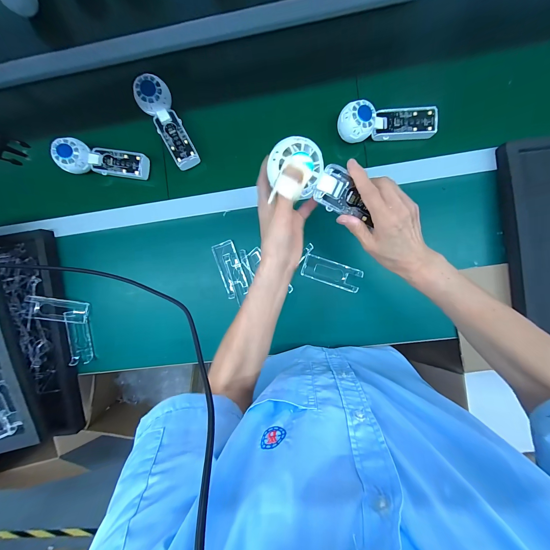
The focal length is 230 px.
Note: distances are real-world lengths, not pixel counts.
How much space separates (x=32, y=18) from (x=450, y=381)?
114.3cm

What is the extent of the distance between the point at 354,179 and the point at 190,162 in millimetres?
336

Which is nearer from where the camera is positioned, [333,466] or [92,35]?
[333,466]

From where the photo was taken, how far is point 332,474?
171 millimetres

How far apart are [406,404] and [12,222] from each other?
72.5 cm

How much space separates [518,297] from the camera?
0.41 meters

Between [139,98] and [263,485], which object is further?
[139,98]

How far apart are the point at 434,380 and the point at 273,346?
13.48 inches

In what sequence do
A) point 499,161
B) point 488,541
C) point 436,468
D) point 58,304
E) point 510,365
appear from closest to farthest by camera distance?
1. point 488,541
2. point 436,468
3. point 510,365
4. point 499,161
5. point 58,304

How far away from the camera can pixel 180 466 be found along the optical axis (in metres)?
0.19

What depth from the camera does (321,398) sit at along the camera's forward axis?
0.24 metres

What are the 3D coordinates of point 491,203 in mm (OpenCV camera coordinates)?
(402, -133, 435)

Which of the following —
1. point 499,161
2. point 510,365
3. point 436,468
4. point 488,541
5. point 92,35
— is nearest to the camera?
point 488,541

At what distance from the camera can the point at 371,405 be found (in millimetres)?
241

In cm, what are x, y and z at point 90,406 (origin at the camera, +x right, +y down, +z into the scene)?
(-57.7, 41.2, 73.2)

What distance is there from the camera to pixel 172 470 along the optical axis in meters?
0.18

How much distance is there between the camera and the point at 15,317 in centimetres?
44.9

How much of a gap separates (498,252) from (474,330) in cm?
26.9

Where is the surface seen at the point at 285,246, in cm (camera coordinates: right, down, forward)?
(1.2, -3.3, 26.7)

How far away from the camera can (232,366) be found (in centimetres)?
29.5

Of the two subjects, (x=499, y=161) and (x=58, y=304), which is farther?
(x=58, y=304)

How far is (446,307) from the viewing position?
275 mm

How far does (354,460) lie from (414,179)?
1.882 ft
